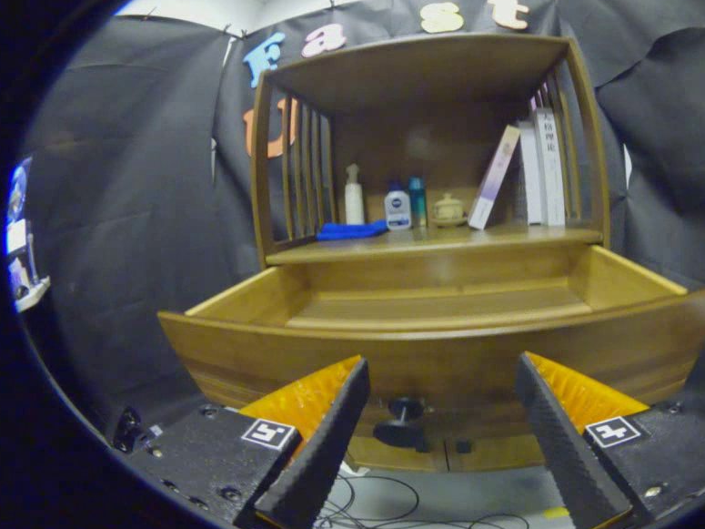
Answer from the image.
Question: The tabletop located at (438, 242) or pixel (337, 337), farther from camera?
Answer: The tabletop located at (438, 242).

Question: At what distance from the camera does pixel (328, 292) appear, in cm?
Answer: Approx. 56.0 cm.

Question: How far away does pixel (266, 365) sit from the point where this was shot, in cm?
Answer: Approx. 23.0 cm.

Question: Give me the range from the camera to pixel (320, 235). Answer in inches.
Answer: Approx. 25.6 in.

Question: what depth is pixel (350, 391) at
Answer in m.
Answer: Approx. 0.116 m.

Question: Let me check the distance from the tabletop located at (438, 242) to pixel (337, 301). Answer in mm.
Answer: Approx. 236 mm.

